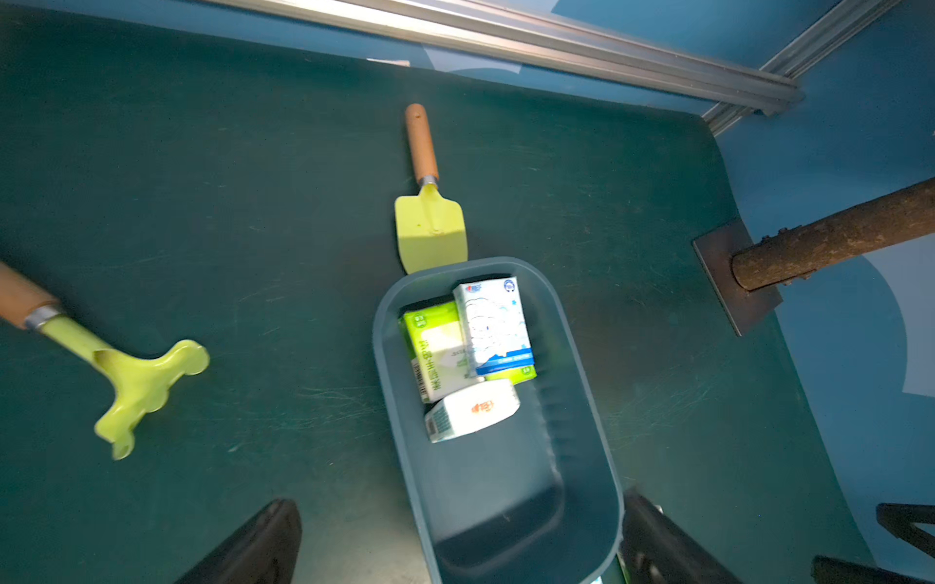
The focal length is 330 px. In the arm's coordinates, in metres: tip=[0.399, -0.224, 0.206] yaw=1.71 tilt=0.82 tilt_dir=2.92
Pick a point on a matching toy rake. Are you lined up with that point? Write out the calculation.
Matching toy rake: pixel (136, 374)
Where the gripper would land if lowered straight down: (378, 445)
Error right in the image ≈ -0.161 m
Error up in the image ≈ 0.046 m
Image right, in the arm's axes = (cos(yaw), sin(yaw)) = (cos(1.71), sin(1.71)) = (-0.139, 0.990)
Image up, in the arm's axes = (-sin(yaw), cos(yaw)) = (-0.990, -0.139)
Move = error right * image right + error up * image up = -0.161 * (-0.139, 0.990) + 0.046 * (-0.990, -0.139) = (-0.023, -0.166) m
Goal = tip + move = (0.399, -0.224) + (-0.023, -0.166) = (0.376, -0.390) m
Distance to move = sqrt((-0.023)^2 + (-0.166)^2) = 0.168 m
Lined up (within 0.02 m)? 0.168 >= 0.02, so no
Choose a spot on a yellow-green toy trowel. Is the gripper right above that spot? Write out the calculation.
Yellow-green toy trowel: pixel (429, 227)
Where the gripper would land if lowered straight down: (378, 445)
Error right in the image ≈ 0.032 m
Error up in the image ≈ 0.181 m
Image right, in the arm's axes = (cos(yaw), sin(yaw)) = (cos(1.71), sin(1.71)) = (-0.139, 0.990)
Image up, in the arm's axes = (-sin(yaw), cos(yaw)) = (-0.990, -0.139)
Move = error right * image right + error up * image up = 0.032 * (-0.139, 0.990) + 0.181 * (-0.990, -0.139) = (-0.184, 0.007) m
Goal = tip + move = (0.399, -0.224) + (-0.184, 0.007) = (0.215, -0.217) m
Distance to move = sqrt((-0.184)^2 + 0.007^2) = 0.184 m
Lined up (within 0.02 m)? 0.184 >= 0.02, so no
